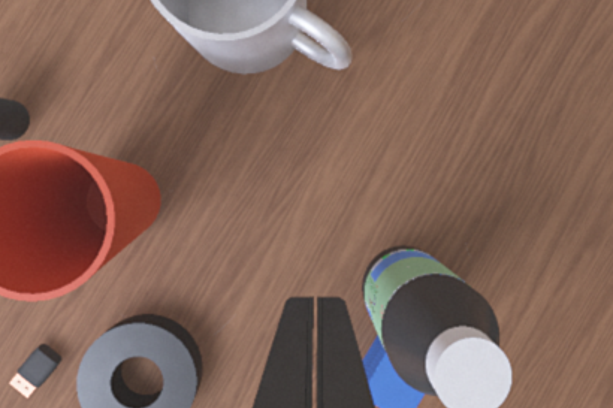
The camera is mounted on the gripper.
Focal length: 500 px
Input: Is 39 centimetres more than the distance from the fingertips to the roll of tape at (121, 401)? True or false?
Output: True
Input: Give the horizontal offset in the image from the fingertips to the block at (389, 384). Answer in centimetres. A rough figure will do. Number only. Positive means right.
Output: 4
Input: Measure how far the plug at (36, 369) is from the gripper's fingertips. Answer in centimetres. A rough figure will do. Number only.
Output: 27
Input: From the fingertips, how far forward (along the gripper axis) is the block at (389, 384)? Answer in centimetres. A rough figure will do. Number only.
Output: 9
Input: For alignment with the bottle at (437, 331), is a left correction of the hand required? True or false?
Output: False
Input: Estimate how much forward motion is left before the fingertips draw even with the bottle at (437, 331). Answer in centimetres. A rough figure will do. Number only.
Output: 5
